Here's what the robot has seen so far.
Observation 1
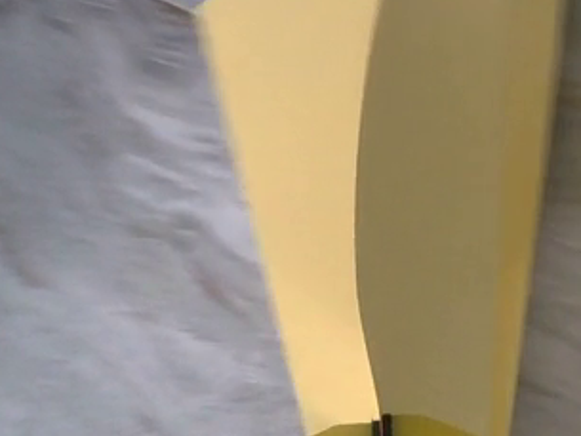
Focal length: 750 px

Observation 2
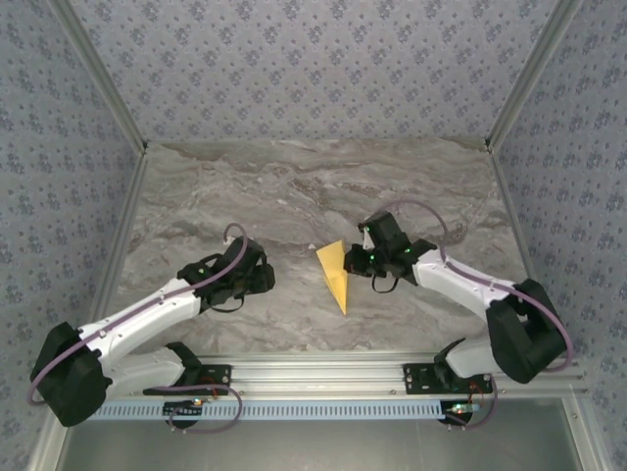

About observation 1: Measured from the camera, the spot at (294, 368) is 20.5 cm away.
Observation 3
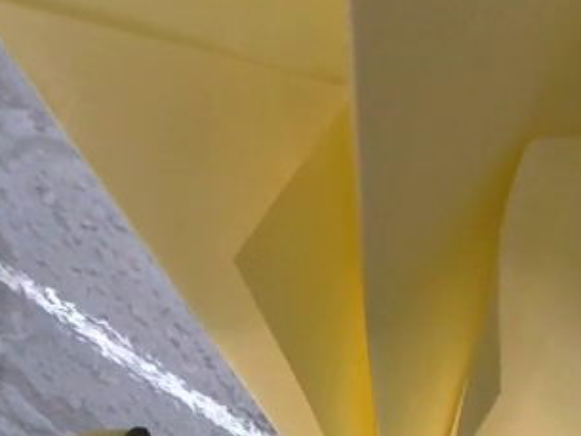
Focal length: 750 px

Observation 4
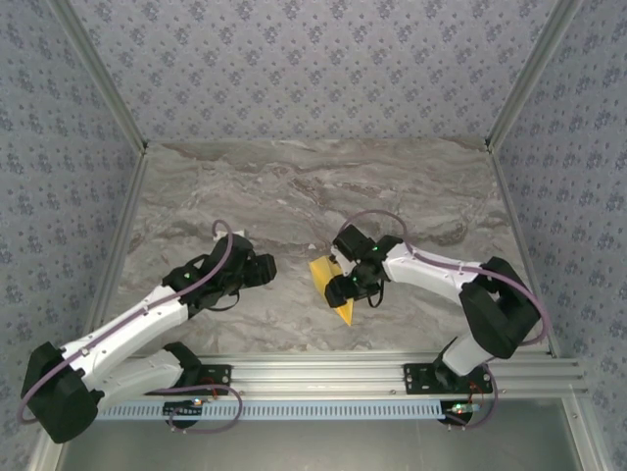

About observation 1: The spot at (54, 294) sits 27.2 cm from the camera.
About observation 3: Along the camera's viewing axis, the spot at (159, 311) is 14.8 cm out.
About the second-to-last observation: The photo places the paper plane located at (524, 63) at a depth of 9.0 cm.
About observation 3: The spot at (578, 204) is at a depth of 9.4 cm.
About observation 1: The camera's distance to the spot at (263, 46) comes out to 19.8 cm.
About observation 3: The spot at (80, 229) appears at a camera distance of 14.8 cm.
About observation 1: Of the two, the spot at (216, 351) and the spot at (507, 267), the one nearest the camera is the spot at (507, 267).
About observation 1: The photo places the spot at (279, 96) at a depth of 19.6 cm.
